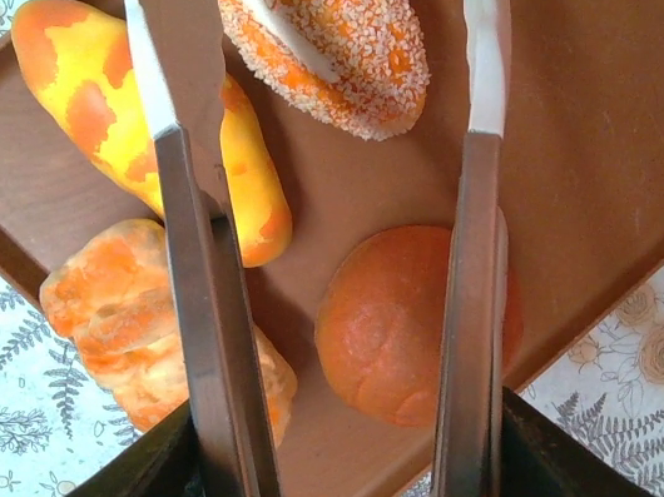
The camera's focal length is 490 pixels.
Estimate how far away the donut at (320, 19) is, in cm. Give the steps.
True size ≈ 6.9 cm
Edges: (232, 41), (422, 41)
Apparent size = 422 - 232 = 190 px
Depth = focal length × true size / apparent size = 490 × 6.9 / 190 = 17.8 cm
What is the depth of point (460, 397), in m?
0.08
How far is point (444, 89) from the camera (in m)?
0.23
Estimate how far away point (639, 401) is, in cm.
28.6
